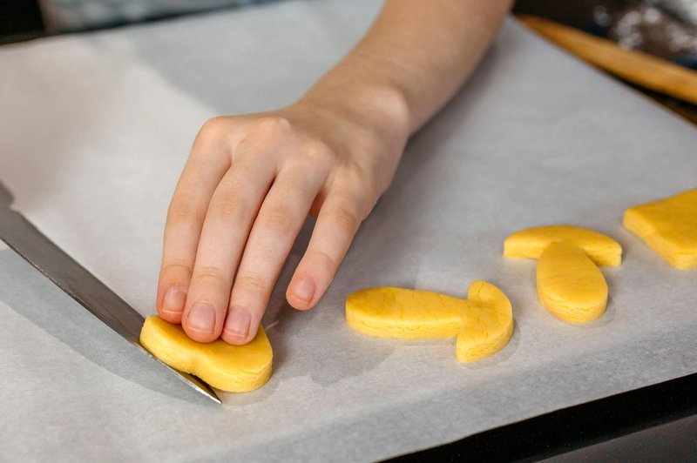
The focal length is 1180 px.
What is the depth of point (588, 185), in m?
0.576
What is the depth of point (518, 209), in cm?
55.8
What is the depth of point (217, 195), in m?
0.473
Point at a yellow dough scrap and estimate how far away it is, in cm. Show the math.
Position in the image: (210, 357)
Edges: (140, 336), (269, 372)
Apparent size = √((269 - 140)² + (372 - 336)²) = 134 px
Physical size ≈ 5.0 cm
Depth = focal length · physical size / apparent size = 1180 · 5.0 / 134 = 44.0 cm
